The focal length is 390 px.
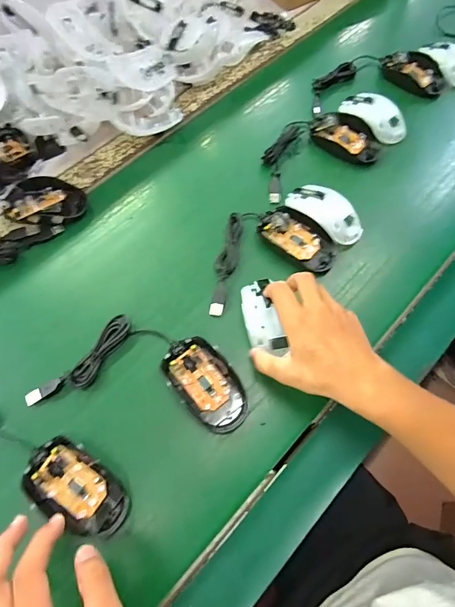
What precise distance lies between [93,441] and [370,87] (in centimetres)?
65.5

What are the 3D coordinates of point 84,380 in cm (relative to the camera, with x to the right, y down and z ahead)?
(-14.9, 8.1, 40.7)

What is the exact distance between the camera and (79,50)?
1.804ft

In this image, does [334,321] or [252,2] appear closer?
[334,321]

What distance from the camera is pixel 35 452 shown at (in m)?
0.377

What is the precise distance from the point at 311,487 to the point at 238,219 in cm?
31.1

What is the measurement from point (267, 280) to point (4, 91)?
454 mm

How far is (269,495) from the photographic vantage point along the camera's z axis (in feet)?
1.213

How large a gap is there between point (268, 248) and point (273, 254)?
11mm

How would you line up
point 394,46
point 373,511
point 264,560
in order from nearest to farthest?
point 264,560, point 373,511, point 394,46

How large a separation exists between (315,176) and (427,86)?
257mm

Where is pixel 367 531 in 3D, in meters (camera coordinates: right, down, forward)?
(0.189, 0.307, 0.525)

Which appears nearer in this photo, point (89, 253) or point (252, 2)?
point (89, 253)

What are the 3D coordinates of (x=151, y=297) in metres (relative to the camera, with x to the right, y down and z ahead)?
(-0.090, -0.007, 0.463)

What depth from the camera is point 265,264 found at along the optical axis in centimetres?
47.2

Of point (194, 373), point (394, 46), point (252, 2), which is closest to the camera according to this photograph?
point (194, 373)

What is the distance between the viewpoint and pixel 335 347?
345 millimetres

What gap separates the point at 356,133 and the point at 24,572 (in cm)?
60.1

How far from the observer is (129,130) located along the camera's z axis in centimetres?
53.9

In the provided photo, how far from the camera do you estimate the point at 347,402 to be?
0.340 metres

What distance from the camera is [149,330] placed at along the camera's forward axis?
0.443m

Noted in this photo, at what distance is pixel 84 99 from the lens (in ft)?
1.736

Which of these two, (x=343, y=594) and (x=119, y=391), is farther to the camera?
(x=343, y=594)
